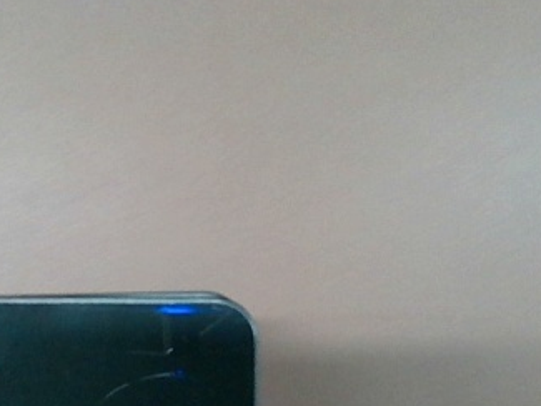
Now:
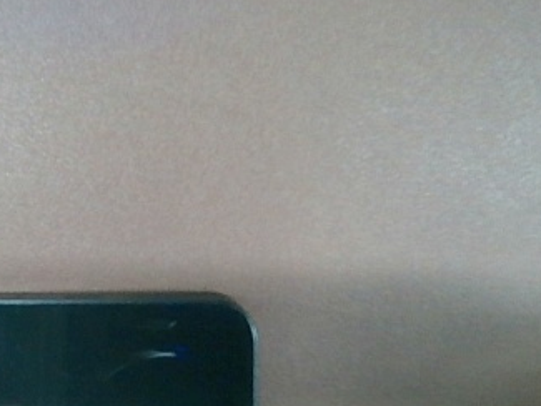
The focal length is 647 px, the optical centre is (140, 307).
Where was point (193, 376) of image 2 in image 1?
moved
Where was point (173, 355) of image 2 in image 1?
moved
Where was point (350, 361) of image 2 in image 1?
out of view
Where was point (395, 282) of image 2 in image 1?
out of view
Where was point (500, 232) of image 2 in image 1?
out of view
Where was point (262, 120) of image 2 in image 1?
out of view
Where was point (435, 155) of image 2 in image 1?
out of view
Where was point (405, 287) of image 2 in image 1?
out of view
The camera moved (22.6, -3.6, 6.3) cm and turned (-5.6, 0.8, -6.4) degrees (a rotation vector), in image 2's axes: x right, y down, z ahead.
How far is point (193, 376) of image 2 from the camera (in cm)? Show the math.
Match in image 1: it moved, so can't triangulate
Estimated depth ≈ 13.7 cm
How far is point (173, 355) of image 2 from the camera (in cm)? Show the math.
Match in image 1: it moved, so can't triangulate
Estimated depth ≈ 13.7 cm
